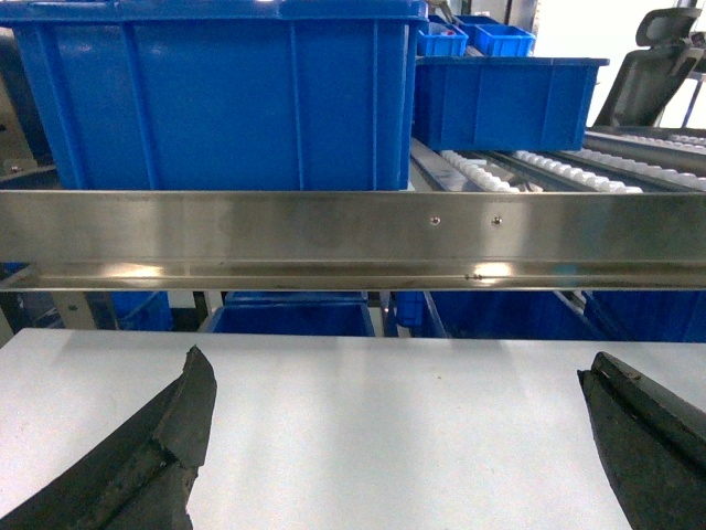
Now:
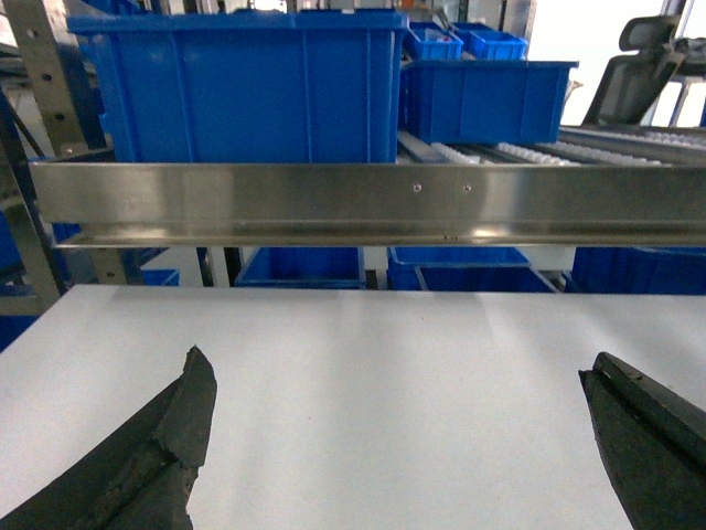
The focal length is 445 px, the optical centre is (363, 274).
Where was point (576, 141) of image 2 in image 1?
[602, 148]
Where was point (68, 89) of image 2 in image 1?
[7, 94]
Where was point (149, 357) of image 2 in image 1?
[99, 433]
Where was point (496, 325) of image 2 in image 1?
[529, 384]
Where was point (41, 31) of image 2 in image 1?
out of view
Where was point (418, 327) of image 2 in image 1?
[434, 388]
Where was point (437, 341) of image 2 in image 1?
[458, 409]
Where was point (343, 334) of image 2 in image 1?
[342, 398]
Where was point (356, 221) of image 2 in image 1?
[359, 260]
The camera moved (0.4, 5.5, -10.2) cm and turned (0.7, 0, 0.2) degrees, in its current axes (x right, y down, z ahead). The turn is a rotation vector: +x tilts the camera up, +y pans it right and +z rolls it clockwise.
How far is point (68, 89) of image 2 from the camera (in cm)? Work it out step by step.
In image 1: (7, 94)
Lens distortion: small
With the camera's turn undone = (7, 94) rotated by (-0.7, 0, -0.2) degrees = (8, 102)
Shift in x = 8 - 68 = -60 px
Pixels from centre = 8 - 363 = -355 px
Depth = (focal length * move right - pixels from centre * move ahead) / shift = (445 * 0.4 - (-355) * (-10.2)) / (-60) = (178 - 3621) / (-60) = -3443 / (-60) = 57.4 cm
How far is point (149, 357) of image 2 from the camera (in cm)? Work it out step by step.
In image 1: (99, 433)
Lens distortion: small
With the camera's turn undone = (99, 433) rotated by (-0.7, 0, -0.2) degrees = (98, 440)
Shift in y = 440 - 357 = 83 px
Pixels from centre = 440 - 274 = 166 px
Depth = (focal length * move down - pixels from centre * move ahead) / shift = (445 * 5.5 - 166 * (-10.2)) / 83 = (2447.5 - (-1693.2)) / 83 = 4140.7 / 83 = 49.9 cm
